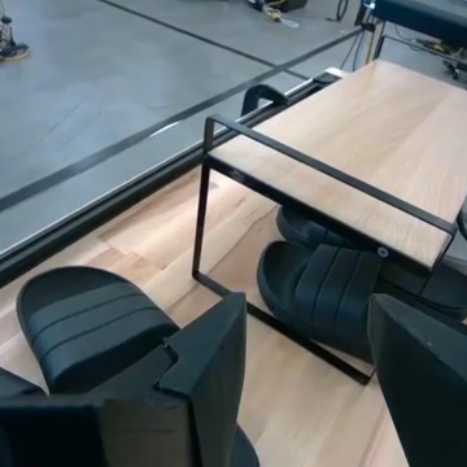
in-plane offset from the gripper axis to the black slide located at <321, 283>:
right by 4 centimeters, then down by 12 centimeters
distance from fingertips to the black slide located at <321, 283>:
30 centimeters
